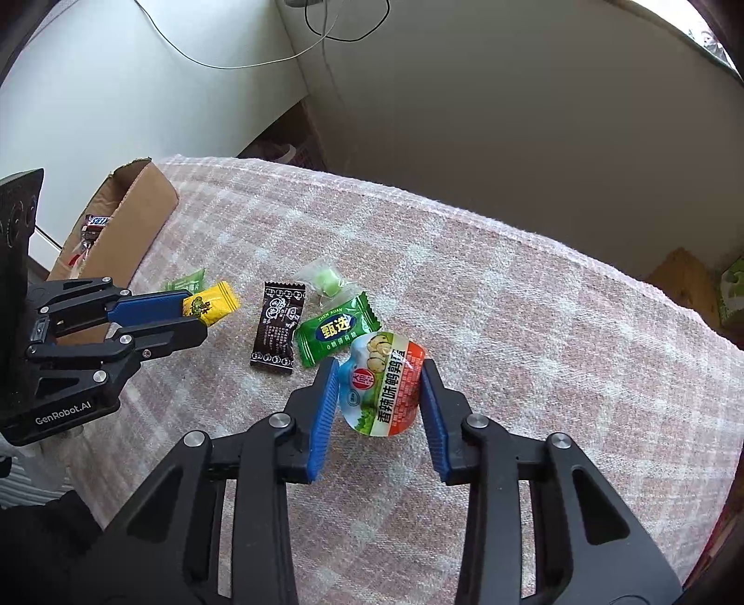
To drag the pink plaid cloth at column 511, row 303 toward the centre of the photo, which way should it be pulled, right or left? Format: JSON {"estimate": "left"}
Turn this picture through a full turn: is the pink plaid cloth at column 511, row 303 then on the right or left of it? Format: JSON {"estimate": "right"}
